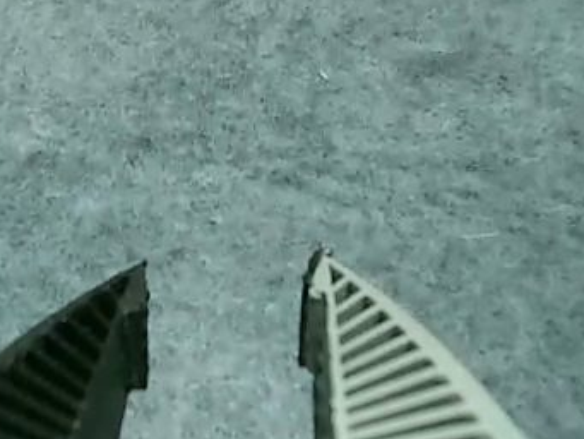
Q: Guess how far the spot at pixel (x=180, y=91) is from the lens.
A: The spot at pixel (x=180, y=91) has a depth from the camera of 0.178m.
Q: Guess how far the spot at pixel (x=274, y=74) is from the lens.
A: The spot at pixel (x=274, y=74) has a depth from the camera of 0.181m.
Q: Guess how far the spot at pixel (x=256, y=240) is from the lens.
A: The spot at pixel (x=256, y=240) has a depth from the camera of 0.172m.
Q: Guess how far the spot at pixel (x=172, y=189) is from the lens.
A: The spot at pixel (x=172, y=189) has a depth from the camera of 0.173m.
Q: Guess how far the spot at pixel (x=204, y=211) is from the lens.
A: The spot at pixel (x=204, y=211) has a depth from the camera of 0.172m.
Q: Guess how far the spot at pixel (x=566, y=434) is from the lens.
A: The spot at pixel (x=566, y=434) has a depth from the camera of 0.168m.
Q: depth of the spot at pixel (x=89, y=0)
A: The spot at pixel (x=89, y=0) sits 0.182m from the camera.
